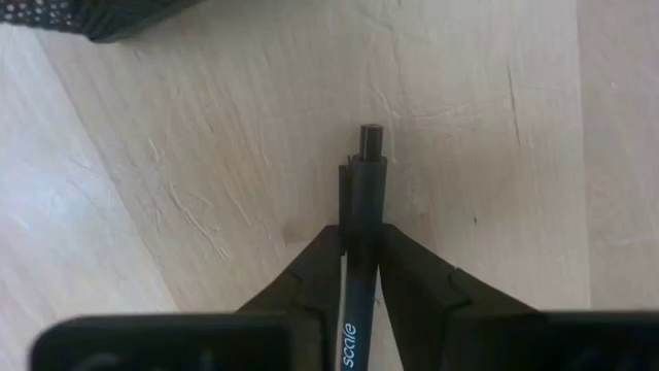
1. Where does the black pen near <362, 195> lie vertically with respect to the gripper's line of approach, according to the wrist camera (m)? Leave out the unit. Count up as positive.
0.023
